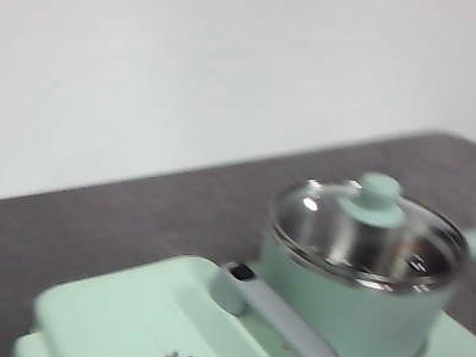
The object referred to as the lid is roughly 154 millimeters long.
